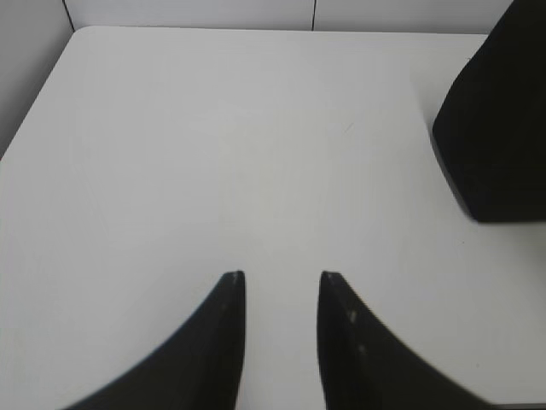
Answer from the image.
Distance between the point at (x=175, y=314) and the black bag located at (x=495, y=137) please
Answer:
30.7 cm
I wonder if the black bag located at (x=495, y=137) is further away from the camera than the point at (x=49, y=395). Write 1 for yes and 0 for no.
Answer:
1
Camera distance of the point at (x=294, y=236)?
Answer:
37.1 cm
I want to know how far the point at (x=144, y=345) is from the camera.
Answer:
29.9 cm
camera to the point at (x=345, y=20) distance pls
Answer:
64.8 cm
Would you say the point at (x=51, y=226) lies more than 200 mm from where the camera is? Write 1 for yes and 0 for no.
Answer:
1
